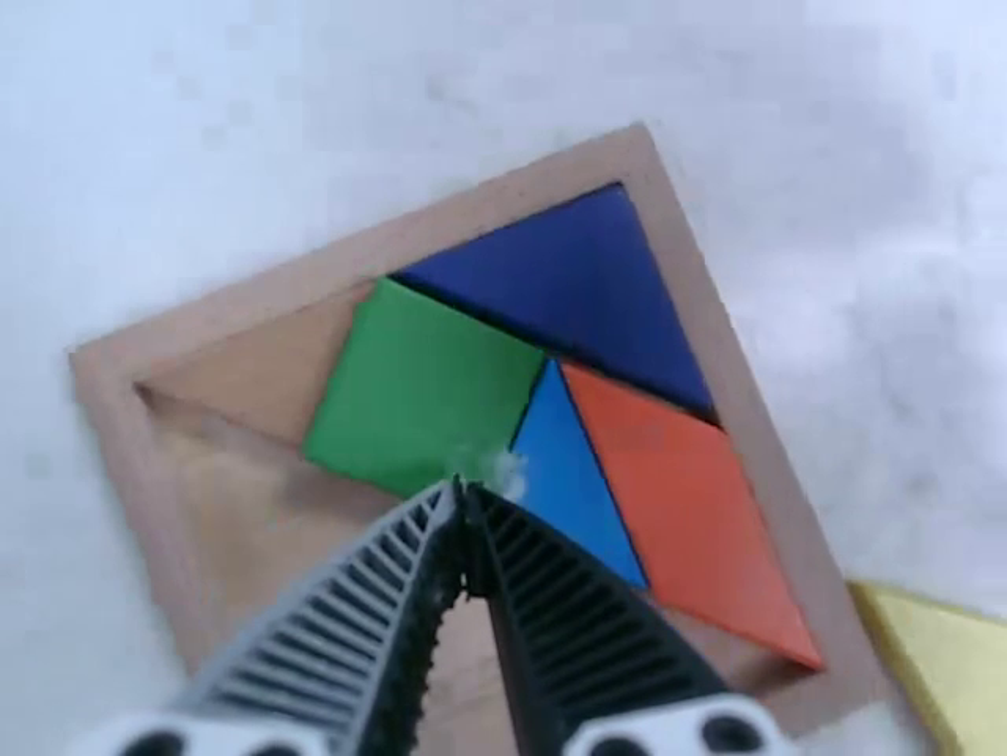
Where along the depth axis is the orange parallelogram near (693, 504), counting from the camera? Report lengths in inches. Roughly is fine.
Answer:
5 inches
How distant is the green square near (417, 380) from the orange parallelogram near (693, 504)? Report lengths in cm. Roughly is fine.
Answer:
6 centimeters
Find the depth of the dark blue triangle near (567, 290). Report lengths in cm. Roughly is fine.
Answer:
14 centimeters
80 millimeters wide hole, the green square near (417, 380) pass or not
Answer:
yes
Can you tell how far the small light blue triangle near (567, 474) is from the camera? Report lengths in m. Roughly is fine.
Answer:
0.14 meters
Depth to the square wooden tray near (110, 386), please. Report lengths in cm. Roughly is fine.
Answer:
14 centimeters
